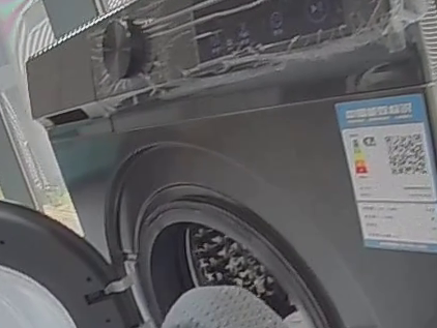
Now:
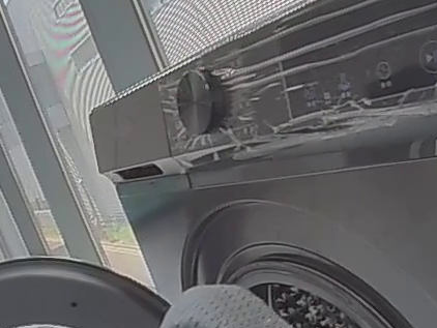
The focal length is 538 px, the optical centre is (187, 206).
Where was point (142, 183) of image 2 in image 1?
[70, 128]
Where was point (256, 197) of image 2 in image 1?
[169, 139]
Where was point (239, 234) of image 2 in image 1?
[156, 175]
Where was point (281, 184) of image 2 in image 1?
[191, 126]
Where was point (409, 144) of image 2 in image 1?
[297, 87]
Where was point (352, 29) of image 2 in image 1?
out of view
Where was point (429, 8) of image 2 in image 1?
out of view
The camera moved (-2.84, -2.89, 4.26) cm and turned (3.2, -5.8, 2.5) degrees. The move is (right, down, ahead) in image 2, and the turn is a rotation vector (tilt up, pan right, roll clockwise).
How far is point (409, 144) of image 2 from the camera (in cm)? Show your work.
Same point in image 1: (297, 87)
Lens distortion: too large to triangulate
Depth: about 32.9 cm
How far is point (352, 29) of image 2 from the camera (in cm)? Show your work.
Same point in image 1: out of view, so can't triangulate
Depth: about 32.6 cm
